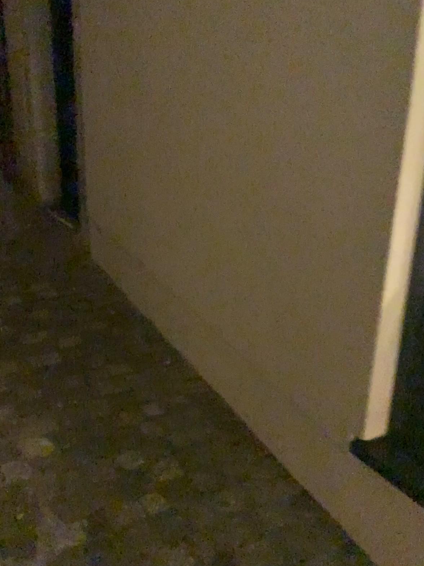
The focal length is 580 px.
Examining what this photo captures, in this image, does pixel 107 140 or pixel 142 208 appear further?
pixel 107 140

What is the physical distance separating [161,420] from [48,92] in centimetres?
322

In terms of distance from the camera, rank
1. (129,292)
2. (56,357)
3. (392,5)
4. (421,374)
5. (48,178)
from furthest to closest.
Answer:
(48,178)
(129,292)
(56,357)
(421,374)
(392,5)

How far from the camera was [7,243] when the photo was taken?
3718 mm

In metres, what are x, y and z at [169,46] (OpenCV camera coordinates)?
(-0.16, -0.93, 2.28)

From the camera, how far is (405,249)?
4.52 ft

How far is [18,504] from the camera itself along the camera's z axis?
1.69 metres

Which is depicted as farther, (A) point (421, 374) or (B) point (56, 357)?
(B) point (56, 357)

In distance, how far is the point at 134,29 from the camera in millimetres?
2554

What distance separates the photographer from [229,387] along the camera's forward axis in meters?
2.18

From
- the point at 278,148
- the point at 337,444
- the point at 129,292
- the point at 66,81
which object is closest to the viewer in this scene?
the point at 337,444

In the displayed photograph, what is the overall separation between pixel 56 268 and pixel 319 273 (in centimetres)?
210

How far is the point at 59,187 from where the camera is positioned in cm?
461

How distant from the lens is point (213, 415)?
2.17 metres

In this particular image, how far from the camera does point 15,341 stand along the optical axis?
8.40 ft

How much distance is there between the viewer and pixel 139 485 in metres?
1.80

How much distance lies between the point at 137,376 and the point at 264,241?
33.7 inches

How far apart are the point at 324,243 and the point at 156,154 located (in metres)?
1.15

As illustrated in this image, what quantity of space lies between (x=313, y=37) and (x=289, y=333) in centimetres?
84

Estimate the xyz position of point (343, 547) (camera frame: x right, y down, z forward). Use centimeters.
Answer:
(36, 72, 159)

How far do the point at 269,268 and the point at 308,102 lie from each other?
525 mm

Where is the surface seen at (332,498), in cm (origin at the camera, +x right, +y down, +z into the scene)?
(35, 63, 169)

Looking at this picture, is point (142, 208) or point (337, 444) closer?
point (337, 444)
